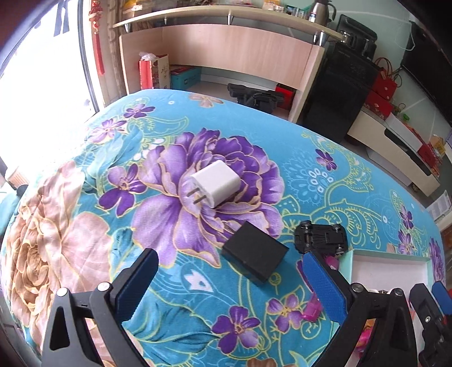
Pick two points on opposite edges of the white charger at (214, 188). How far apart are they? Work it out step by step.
Physical span ≈ 4.4 cm
Edge pixels: (201, 169), (223, 200)
Span in pixels = sqrt((223 - 201)^2 + (200 - 169)^2) = 38 px
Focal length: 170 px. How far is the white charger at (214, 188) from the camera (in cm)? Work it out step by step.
Distance from the camera = focal length * physical span / span in pixels = 170 * 4.4 / 38 = 19.7 cm
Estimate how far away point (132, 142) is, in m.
0.234
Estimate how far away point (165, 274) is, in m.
0.148
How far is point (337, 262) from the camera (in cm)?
16.8
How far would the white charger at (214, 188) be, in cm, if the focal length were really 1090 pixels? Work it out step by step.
Distance from the camera = focal length * physical span / span in pixels = 1090 * 4.4 / 38 = 126.2 cm
